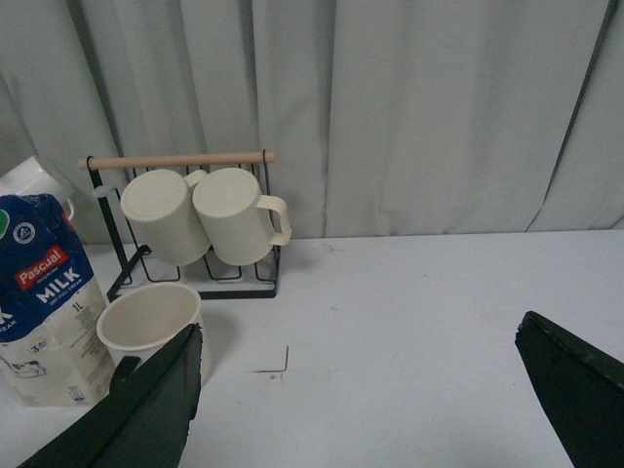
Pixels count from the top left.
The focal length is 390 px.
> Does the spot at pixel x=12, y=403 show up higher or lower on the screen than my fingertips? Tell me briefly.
The spot at pixel x=12, y=403 is lower in the photo.
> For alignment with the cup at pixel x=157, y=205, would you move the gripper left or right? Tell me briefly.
Going by the photo, left.
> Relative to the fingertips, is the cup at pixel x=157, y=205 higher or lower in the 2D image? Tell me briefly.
In the 2D image, the cup at pixel x=157, y=205 appears higher than the fingertips.
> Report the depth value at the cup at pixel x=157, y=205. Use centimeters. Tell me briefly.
The camera is 41.9 cm from the cup at pixel x=157, y=205.
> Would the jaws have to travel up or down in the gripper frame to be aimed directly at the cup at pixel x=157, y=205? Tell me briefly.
It's down.
